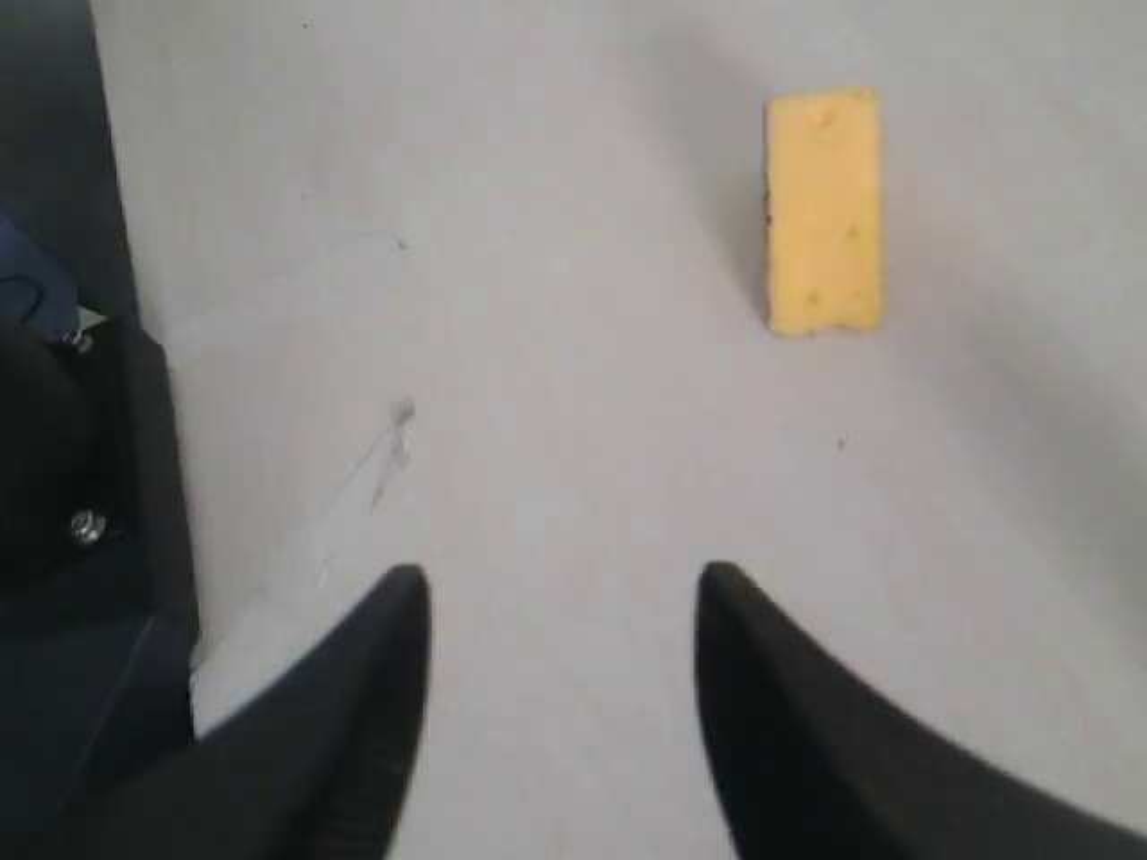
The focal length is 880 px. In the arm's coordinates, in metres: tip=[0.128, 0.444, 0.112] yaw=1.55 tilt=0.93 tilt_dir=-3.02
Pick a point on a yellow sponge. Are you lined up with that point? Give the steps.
Yellow sponge: pixel (823, 214)
Going straight down, the gripper lands at: (652, 786)
Offset right in the picture ≈ 0.062 m
Offset up in the picture ≈ 0.150 m
Picture right, in the arm's axes = (cos(yaw), sin(yaw)) = (cos(1.55), sin(1.55)) = (0.021, 1.000)
Picture up, in the arm's axes = (-sin(yaw), cos(yaw)) = (-1.000, 0.021)
Move = offset right × picture right + offset up × picture up = 0.062 × (0.021, 1.000) + 0.150 × (-1.000, 0.021) = (-0.149, 0.065) m
Goal = tip + move = (0.128, 0.444) + (-0.149, 0.065) = (-0.021, 0.509) m
Length of the move = √((-0.149)² + 0.065²) = 0.163 m
Lined up (within 0.02 m)? 0.163 ≥ 0.02, so no
